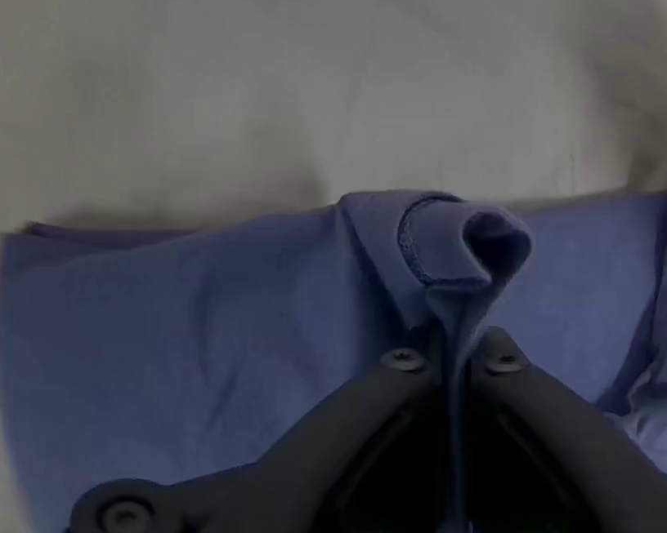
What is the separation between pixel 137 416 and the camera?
0.524 feet

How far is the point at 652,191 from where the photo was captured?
0.668 feet

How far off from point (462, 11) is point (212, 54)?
0.428ft

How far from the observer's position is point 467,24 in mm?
208

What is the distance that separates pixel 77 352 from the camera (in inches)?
6.28

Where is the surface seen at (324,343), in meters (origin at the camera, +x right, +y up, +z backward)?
(-0.004, -0.026, -0.156)

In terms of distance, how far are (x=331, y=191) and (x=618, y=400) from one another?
5.97 inches

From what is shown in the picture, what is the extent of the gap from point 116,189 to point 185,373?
79 millimetres

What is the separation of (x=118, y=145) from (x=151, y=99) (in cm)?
2.5

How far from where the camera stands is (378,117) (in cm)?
19.7

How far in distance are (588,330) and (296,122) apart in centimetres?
15.1

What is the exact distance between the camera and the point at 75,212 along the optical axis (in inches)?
7.10

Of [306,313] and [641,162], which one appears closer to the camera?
[306,313]

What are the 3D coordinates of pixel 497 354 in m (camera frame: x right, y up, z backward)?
(0.033, -0.020, -0.094)

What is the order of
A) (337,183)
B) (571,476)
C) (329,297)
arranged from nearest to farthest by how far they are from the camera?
(571,476), (329,297), (337,183)

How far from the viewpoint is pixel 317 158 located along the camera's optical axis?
0.631ft

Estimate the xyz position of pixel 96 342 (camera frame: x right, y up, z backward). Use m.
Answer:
(-0.086, -0.032, -0.160)

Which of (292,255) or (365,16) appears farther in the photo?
(365,16)

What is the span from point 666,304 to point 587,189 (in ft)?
0.23

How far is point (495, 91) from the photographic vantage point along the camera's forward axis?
0.20 meters

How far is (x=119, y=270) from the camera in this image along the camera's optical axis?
0.532 ft

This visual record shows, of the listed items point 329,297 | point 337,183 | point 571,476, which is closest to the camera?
point 571,476

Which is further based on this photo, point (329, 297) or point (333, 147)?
point (333, 147)
